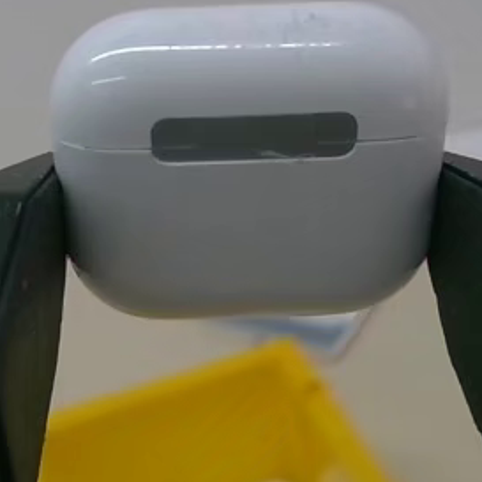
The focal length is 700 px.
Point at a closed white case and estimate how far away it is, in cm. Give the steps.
Pixel: (246, 154)
Endpoints: (57, 167), (440, 153)
Apparent size = sqrt((440 - 57)^2 + (167 - 153)^2) = 383 px
Real size: about 4.7 cm
Depth = focal length * real size / apparent size = 700 * 4.7 / 383 = 8.6 cm
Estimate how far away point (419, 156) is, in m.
0.085
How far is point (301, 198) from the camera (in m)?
0.087
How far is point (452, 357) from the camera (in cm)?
8.5
